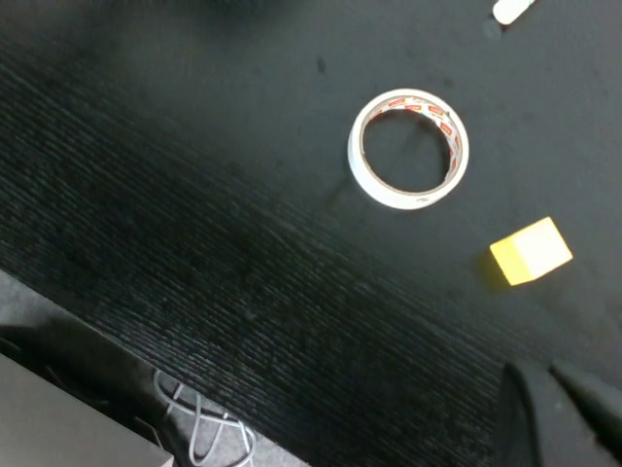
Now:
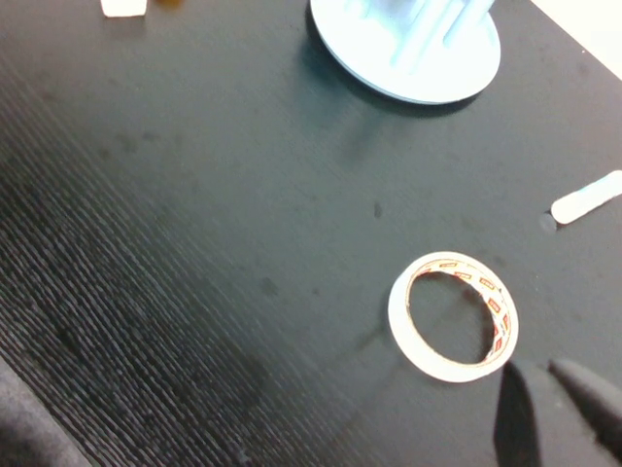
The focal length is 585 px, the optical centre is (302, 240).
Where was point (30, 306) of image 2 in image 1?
[37, 241]
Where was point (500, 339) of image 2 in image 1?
[454, 159]
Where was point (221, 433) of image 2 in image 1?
[227, 301]
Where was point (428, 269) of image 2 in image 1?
[378, 112]
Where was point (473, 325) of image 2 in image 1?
[430, 152]
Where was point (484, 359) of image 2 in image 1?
[443, 181]
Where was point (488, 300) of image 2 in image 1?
[440, 124]
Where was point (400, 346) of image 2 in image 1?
[366, 190]
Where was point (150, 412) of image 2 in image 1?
[165, 299]
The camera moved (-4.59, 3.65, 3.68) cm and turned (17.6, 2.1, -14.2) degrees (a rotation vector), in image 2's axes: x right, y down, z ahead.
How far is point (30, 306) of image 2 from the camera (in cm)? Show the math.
Same point in image 1: (37, 241)
Lens distortion: small
With the camera's turn undone = (37, 241) rotated by (-17.6, -2.1, 14.2) degrees = (-13, 353)
Shift in y = 353 − 306 = 47 px
Pixels from centre = 353 − 240 = 113 px
Depth = (focal length × move down − pixels from centre × move ahead) / shift = (585 × 3.65 − 113 × 3.68) / 47 = (2135.25 − 415.84) / 47 = 1719.41 / 47 = 36.6 cm
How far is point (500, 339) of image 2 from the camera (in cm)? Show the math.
Same point in image 1: (454, 159)
Lens distortion: small
With the camera's turn undone = (454, 159) rotated by (-17.6, -2.1, 14.2) degrees = (426, 376)
Shift in x = 426 − 500 = -74 px
Pixels from centre = 426 − 302 = 124 px
Depth = (focal length × move right − pixels from centre × move ahead) / shift = (585 × (-4.59) − 124 × 3.68) / (-74) = (-2685.15 − 456.32) / (-74) = -3141.47 / (-74) = 42.5 cm
